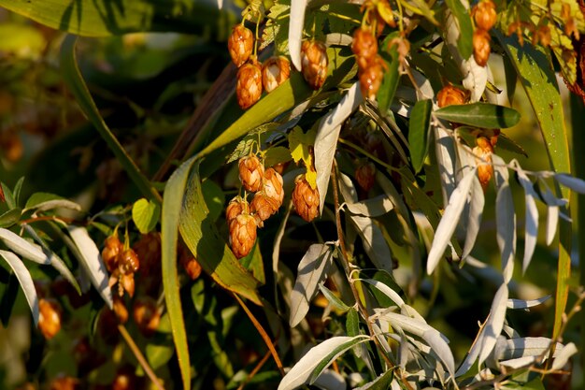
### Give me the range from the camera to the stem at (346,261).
About 31.2 inches

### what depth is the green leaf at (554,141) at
About 30.7 inches

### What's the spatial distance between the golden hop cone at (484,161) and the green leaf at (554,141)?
About 3.4 inches

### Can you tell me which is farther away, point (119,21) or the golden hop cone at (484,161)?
Point (119,21)

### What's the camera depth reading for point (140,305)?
About 37.8 inches

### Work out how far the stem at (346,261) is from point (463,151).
About 4.7 inches

